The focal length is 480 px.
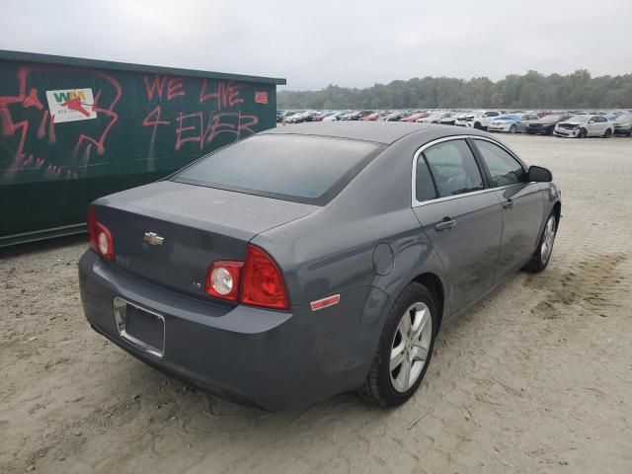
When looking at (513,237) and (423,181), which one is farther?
(513,237)

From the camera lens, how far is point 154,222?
2289 millimetres

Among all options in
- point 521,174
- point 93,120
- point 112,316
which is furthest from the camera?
point 93,120

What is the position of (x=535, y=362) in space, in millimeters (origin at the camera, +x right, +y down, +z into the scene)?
(1450, 831, 3191)

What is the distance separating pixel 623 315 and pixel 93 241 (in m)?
3.98

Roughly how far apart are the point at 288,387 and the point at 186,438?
0.75 m

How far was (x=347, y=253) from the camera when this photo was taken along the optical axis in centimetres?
219

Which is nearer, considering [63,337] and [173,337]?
[173,337]

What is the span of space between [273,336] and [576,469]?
1.58 metres

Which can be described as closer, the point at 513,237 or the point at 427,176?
the point at 427,176

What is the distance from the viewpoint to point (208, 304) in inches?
83.3

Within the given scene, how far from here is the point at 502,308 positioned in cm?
405

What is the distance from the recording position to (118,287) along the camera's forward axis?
2.42 m

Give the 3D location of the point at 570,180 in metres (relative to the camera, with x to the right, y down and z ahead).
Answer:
(5.89, -1.32, 11.20)

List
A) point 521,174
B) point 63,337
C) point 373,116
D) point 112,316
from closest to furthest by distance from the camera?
point 112,316 < point 63,337 < point 521,174 < point 373,116

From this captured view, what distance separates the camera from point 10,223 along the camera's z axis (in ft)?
16.3

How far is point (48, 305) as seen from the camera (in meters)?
3.90

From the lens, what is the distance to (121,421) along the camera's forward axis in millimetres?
2539

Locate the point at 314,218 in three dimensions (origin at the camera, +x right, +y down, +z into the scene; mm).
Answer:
(-7, -83, 2195)

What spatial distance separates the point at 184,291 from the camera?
2.21 meters

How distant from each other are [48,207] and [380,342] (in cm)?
435

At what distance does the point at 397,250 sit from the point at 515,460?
1.15 metres

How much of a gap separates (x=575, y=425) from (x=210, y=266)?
6.84 ft
